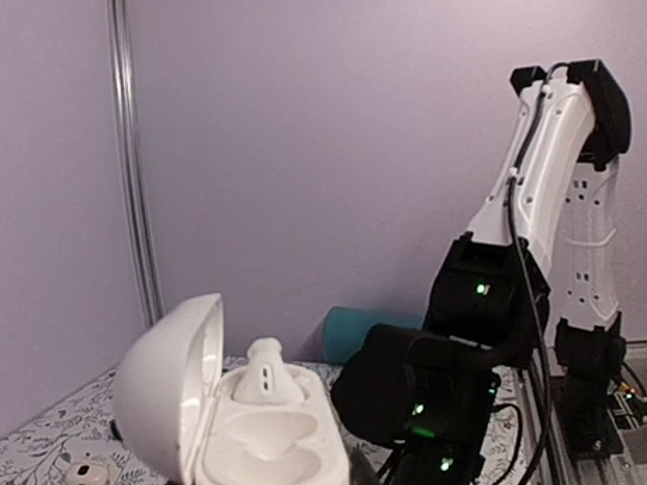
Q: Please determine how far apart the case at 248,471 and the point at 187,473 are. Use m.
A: About 0.010 m.
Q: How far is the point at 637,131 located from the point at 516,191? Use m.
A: About 0.496 m.
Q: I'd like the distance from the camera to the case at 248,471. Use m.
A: About 0.065 m.
